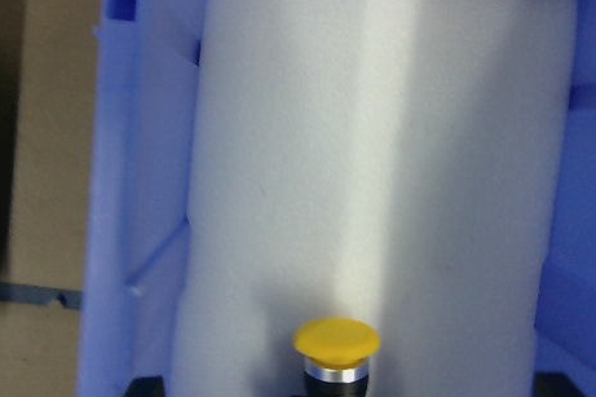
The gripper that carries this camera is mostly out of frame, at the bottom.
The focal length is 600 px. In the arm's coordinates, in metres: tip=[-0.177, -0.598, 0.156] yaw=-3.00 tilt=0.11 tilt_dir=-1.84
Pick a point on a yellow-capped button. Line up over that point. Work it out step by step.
Yellow-capped button: at (338, 343)
Going straight down, the gripper lands at: (316, 290)
Gap right in the image ≈ 0.008 m
Gap up in the image ≈ -0.020 m
Image right, in the arm's axes = (cos(yaw), sin(yaw)) = (cos(-3.00), sin(-3.00)) = (-0.990, -0.141)
Image up, in the arm's axes = (-sin(yaw), cos(yaw)) = (0.141, -0.990)
Move = gap right * image right + gap up * image up = 0.008 * (-0.990, -0.141) + (-0.020) * (0.141, -0.990) = (-0.011, 0.019) m
Target = tip + move = (-0.177, -0.598) + (-0.011, 0.019) = (-0.188, -0.579) m
Distance to move = sqrt((-0.011)^2 + 0.019^2) = 0.022 m
Already lined up (within 0.02 m)? 0.022 >= 0.02, so no
